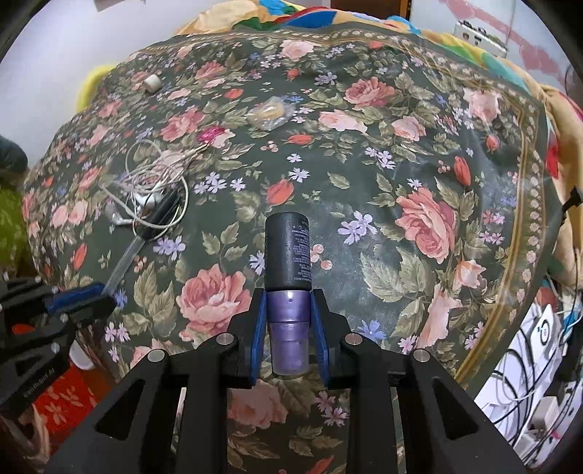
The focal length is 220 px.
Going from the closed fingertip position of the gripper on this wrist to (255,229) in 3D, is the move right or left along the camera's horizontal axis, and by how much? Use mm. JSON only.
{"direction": "left", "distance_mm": 21}

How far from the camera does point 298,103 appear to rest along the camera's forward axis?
21.1cm

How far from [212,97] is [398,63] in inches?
9.31

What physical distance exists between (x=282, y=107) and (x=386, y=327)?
0.204 m

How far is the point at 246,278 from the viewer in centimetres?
13.5

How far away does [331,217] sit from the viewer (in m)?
0.147

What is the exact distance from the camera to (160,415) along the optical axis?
0.144 ft

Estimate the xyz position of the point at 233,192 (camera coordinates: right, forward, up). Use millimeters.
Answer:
(-38, 164, 37)

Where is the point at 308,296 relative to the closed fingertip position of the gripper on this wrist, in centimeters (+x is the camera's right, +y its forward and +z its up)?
(1.1, -2.0, 0.9)

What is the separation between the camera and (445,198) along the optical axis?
14.4 cm

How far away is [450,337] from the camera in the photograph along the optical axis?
123 mm

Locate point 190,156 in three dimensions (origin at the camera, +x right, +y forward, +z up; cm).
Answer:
(-8.8, 18.8, 7.9)

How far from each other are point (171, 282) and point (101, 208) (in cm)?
14.0

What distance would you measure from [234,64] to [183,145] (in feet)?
0.648

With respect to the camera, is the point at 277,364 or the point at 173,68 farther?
the point at 173,68

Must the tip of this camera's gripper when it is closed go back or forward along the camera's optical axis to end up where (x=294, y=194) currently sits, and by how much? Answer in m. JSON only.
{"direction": "forward", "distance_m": 0.028}

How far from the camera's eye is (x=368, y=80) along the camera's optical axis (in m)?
0.197

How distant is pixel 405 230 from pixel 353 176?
0.056 meters

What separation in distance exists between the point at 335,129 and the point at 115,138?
12.48 inches

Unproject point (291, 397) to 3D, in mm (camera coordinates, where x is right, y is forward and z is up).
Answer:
(4, 102, -87)

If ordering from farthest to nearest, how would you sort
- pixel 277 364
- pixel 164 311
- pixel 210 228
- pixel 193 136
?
pixel 193 136
pixel 210 228
pixel 164 311
pixel 277 364

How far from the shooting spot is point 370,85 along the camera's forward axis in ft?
0.641

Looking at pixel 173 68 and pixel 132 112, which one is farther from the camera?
pixel 173 68

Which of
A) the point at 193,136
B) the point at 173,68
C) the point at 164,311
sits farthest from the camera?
the point at 173,68

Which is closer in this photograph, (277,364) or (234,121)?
(277,364)

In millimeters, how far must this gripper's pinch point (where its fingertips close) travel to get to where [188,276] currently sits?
68

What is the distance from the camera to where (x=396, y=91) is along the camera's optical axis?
0.585 ft
